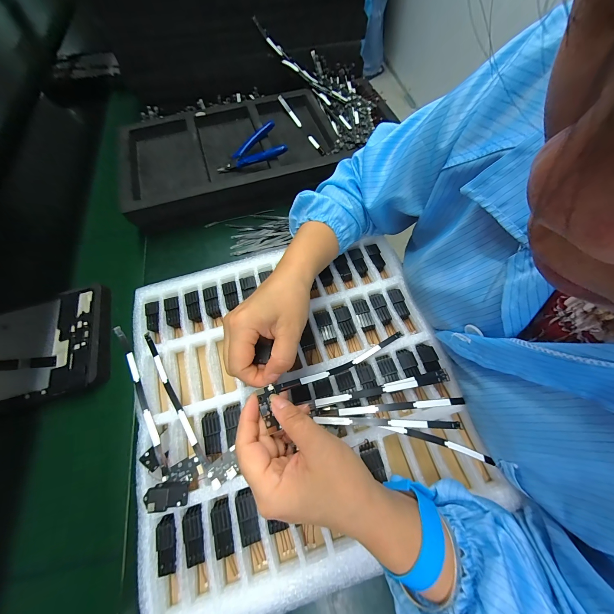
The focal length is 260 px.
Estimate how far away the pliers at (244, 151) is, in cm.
42.8
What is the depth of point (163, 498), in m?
0.234
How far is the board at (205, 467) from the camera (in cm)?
27.3
